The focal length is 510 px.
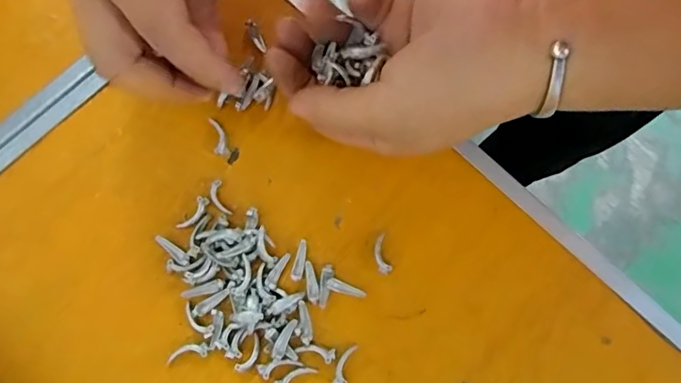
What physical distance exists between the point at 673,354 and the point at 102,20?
29.9 cm

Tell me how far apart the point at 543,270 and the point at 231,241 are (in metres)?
0.16

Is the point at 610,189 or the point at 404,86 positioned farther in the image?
the point at 610,189

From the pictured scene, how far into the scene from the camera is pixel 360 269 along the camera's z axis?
257mm

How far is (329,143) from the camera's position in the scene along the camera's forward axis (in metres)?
0.27

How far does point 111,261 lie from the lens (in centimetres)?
25.5

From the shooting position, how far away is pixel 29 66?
27.6cm

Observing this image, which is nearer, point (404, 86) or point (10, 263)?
point (404, 86)

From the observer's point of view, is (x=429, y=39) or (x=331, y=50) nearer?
(x=429, y=39)

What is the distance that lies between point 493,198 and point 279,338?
0.13 metres

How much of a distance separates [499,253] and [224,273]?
137 millimetres

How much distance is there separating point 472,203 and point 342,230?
0.07m

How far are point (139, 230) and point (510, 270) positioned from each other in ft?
0.61

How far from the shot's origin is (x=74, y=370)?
0.24 m

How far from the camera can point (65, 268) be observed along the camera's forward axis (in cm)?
25.4

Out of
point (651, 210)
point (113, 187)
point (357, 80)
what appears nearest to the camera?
point (357, 80)

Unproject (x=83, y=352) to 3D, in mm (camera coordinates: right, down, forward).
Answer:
(-123, 77, 245)

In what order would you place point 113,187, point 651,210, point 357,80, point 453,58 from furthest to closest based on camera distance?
point 651,210, point 113,187, point 357,80, point 453,58

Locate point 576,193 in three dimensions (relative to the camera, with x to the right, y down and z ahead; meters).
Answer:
(0.468, 0.003, 1.020)

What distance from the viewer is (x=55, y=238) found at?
0.843 feet

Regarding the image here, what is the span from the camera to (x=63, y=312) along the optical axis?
249 millimetres

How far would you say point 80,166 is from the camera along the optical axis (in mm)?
264

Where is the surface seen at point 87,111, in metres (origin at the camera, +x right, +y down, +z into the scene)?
(-0.133, -0.042, 0.271)
